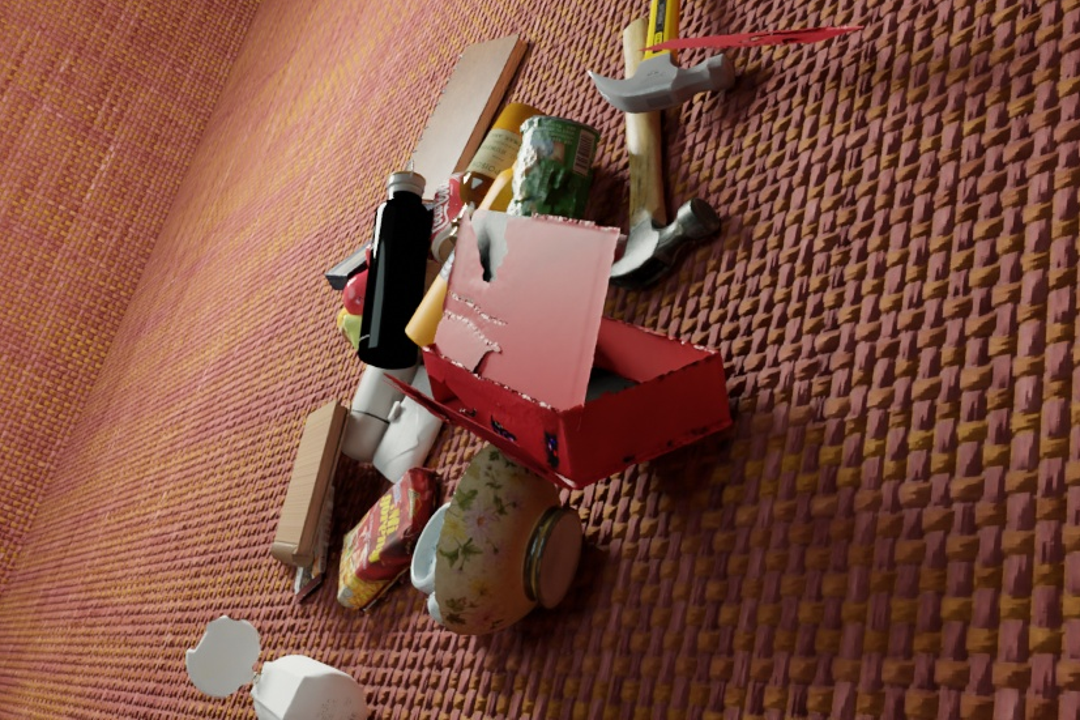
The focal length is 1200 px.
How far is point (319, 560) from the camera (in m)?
1.30
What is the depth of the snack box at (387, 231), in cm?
141.3
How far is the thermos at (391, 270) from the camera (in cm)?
126.4
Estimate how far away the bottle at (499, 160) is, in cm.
121.3
